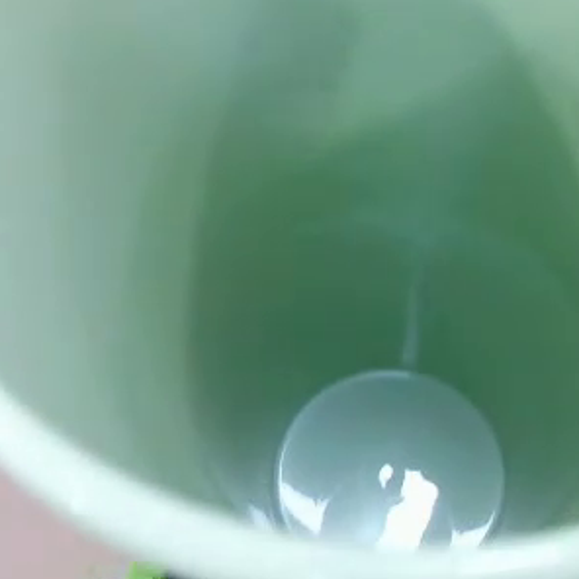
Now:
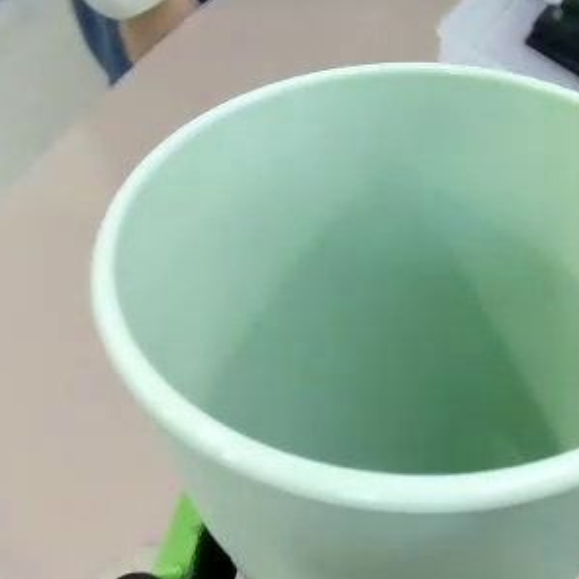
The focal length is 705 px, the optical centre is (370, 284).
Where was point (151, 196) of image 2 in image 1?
moved
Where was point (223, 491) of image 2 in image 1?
on the gripper
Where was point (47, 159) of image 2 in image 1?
out of view
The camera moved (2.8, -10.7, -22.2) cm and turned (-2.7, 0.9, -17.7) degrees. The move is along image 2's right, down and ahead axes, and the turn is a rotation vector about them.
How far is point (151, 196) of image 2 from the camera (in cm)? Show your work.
Match in image 1: it moved, so can't triangulate
Depth ≈ 9.5 cm
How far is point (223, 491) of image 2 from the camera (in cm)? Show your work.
Match in image 1: it moves with the camera, so can't triangulate
Depth ≈ 7.2 cm
